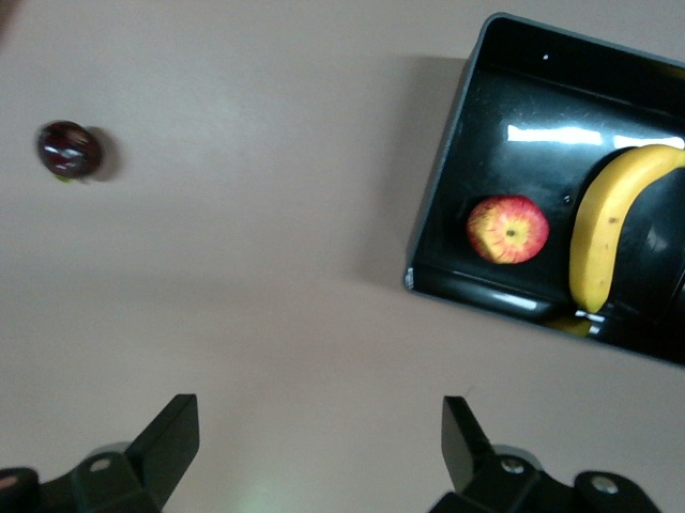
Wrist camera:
How far must I push the gripper forward so the fingertips line up with the banana @ (610,197)?
[A] 253 millimeters [B] 544 millimeters [C] 1168 millimeters

[A] 253 millimeters

remaining gripper advance to the apple?
[A] 132 millimeters [B] 237 millimeters

[B] 237 millimeters

Is the apple right of the gripper or left of it?
[A] right [B] left

[A] right

Looking at the image, does the banana @ (610,197) sit to the right of the end effector?
[A] No [B] Yes

[B] Yes

wrist camera: gripper needs up or down to point at the banana @ (610,197)?
[A] up [B] down

[A] up

